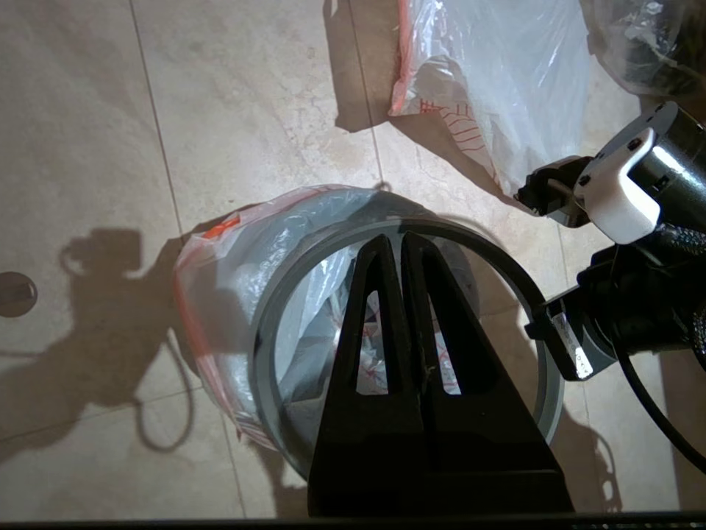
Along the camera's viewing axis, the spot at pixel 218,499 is 69.1 centimetres out.
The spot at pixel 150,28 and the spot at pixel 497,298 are 66.7 centimetres apart.
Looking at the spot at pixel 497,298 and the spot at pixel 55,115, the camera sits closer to the spot at pixel 55,115.
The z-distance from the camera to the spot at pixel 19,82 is 63.3 centimetres.
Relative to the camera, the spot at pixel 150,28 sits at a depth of 67.0 centimetres.
